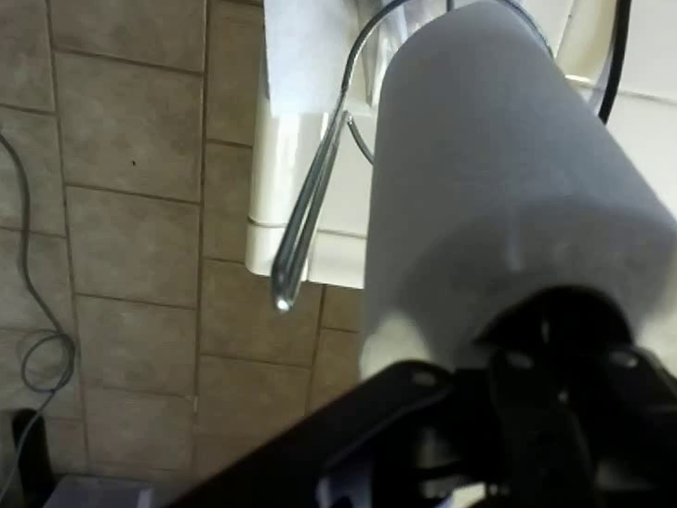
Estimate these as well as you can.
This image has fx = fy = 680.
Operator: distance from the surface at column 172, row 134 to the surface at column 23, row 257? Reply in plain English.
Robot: Around 0.51 meters, point to point.
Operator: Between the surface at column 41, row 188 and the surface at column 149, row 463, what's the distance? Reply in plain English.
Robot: About 0.89 meters, straight-line.
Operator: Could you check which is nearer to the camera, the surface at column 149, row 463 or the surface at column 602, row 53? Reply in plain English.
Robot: The surface at column 602, row 53, it seems.
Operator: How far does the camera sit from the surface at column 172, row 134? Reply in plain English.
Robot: 1.53 meters from the camera.
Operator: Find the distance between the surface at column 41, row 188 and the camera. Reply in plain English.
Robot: Close to 1.62 meters.
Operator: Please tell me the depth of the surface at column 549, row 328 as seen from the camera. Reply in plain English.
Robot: Approximately 0.14 meters.
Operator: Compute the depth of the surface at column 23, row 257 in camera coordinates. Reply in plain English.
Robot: About 1.72 meters from the camera.
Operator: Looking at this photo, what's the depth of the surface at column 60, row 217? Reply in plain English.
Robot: Its depth is about 1.65 meters.
